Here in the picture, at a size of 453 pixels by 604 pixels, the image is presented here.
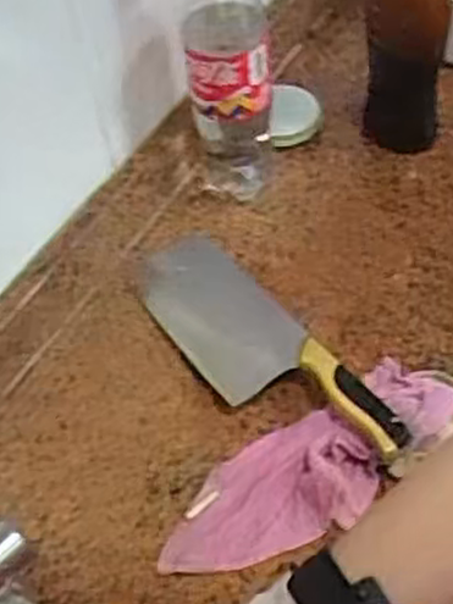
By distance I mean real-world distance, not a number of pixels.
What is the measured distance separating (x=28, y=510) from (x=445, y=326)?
35.7cm

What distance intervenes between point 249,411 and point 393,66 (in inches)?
13.39

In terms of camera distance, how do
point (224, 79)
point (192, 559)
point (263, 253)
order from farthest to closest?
point (263, 253), point (224, 79), point (192, 559)

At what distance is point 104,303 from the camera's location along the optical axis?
2.478ft

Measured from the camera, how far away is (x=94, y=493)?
2.118 feet

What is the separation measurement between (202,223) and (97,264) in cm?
11.1

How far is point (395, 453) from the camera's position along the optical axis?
60.1 centimetres

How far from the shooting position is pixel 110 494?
25.35 inches

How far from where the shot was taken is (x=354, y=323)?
72.0cm

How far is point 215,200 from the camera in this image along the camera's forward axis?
32.10 inches

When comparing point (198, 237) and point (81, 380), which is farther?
point (198, 237)

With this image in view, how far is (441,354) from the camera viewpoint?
2.266 feet

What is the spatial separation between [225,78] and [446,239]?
0.786 feet

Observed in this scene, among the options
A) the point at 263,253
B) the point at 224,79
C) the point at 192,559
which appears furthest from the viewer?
the point at 263,253

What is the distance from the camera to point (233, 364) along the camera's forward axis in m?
0.689

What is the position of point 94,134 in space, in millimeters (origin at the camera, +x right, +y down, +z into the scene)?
(-119, -152, 813)

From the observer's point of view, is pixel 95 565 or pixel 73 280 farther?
pixel 73 280

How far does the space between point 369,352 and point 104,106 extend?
0.326m

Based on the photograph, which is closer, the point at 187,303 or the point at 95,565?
the point at 95,565

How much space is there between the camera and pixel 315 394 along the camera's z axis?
0.679 metres

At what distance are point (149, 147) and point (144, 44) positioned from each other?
0.086 m

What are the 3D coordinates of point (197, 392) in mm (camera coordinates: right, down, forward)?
(-23, 72, 692)

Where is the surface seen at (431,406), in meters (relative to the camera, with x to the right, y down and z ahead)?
(0.149, 0.076, 0.621)
